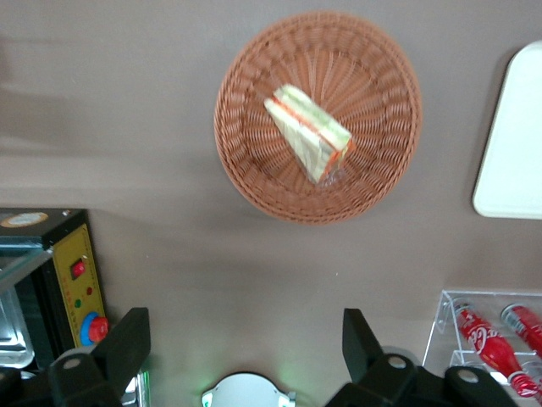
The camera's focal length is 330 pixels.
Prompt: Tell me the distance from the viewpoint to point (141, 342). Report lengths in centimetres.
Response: Depth: 14.1 cm.

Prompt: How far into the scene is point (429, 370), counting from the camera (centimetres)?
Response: It's 67.2 cm away.

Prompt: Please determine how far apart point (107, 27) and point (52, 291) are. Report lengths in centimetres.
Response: Somewhere around 39.2 cm.

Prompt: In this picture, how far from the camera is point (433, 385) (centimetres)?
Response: Depth: 10.0 cm.

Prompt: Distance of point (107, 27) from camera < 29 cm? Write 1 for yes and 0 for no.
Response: 0

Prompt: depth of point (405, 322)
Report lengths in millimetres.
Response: I'd say 634 mm.

